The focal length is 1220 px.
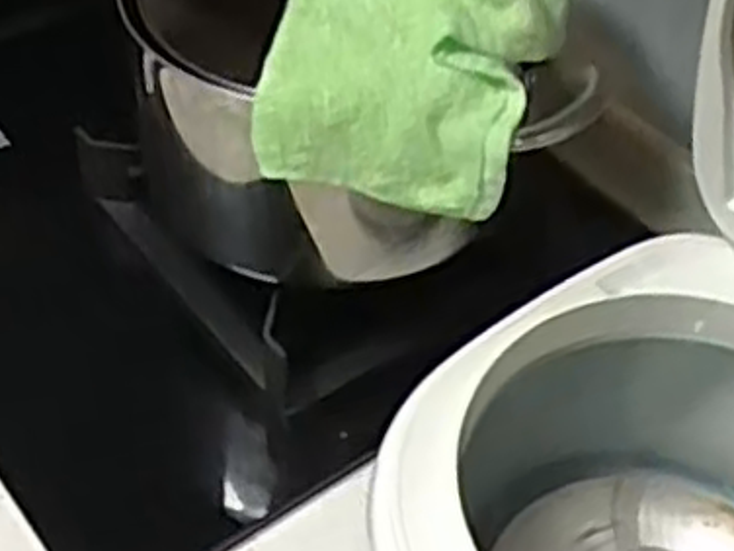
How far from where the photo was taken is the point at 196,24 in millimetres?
774

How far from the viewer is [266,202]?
73.1 centimetres

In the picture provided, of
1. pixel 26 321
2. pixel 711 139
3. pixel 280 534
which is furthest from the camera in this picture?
pixel 26 321

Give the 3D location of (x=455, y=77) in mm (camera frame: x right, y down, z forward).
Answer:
(45, -99, 602)

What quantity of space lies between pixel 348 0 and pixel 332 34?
20mm

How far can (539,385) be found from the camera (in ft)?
2.058

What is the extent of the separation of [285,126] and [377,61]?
0.196 ft

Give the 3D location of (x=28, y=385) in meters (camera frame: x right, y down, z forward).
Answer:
(-0.272, 0.088, 1.010)

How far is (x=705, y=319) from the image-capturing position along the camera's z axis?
0.588 m

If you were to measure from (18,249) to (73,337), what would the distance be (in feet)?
0.293

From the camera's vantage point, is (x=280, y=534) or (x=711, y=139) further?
(x=280, y=534)

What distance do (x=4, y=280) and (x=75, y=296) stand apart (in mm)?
54

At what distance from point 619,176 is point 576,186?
2.9 cm

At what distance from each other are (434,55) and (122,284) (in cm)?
42.9

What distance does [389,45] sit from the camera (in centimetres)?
61.8

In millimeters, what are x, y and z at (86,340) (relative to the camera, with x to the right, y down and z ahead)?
(-221, 51, 988)

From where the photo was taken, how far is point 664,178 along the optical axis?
2.612 ft

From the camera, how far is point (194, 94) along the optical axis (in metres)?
0.632

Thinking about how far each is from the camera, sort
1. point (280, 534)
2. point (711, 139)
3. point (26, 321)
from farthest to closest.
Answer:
point (26, 321)
point (280, 534)
point (711, 139)

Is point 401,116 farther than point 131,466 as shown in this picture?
No

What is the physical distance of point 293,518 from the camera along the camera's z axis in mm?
689

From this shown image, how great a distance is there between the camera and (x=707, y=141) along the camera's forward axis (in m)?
0.589
